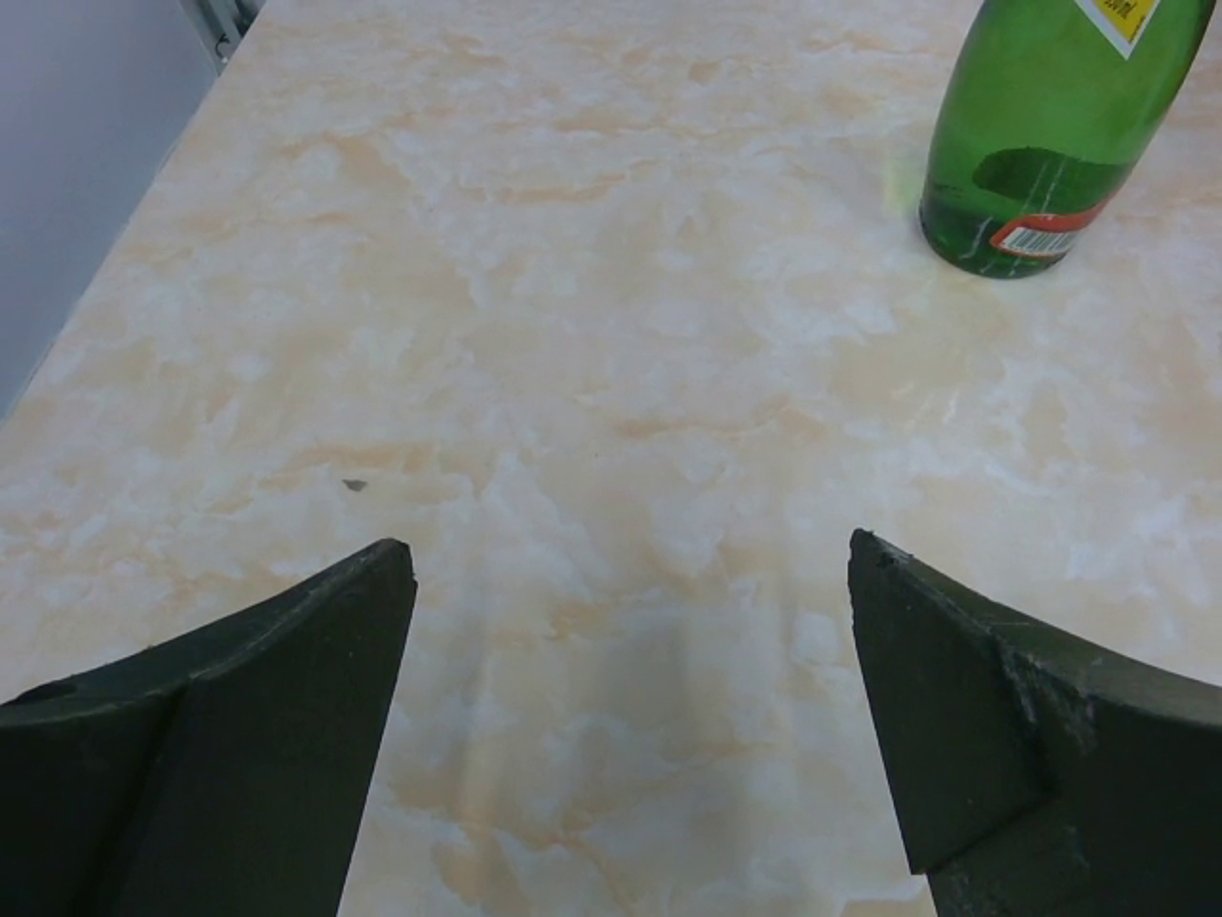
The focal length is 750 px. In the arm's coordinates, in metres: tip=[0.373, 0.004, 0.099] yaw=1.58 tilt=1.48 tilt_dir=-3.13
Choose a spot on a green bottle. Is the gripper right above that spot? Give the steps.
Green bottle: at (1062, 90)
Where the gripper would land: (640, 688)
Error right in the picture: about 0.133 m
Error up in the picture: about 0.151 m
Picture right, in the arm's axes = (cos(yaw), sin(yaw)) = (cos(1.58), sin(1.58)) = (-0.009, 1.000)
Picture up, in the arm's axes = (-sin(yaw), cos(yaw)) = (-1.000, -0.009)
Move = error right * picture right + error up * picture up = 0.133 * (-0.009, 1.000) + 0.151 * (-1.000, -0.009) = (-0.152, 0.132) m
New position = tip + move = (0.373, 0.004) + (-0.152, 0.132) = (0.221, 0.136) m
Length of the move = sqrt((-0.152)^2 + 0.132^2) = 0.201 m
Lined up (within 0.02 m)? 0.201 >= 0.02, so no
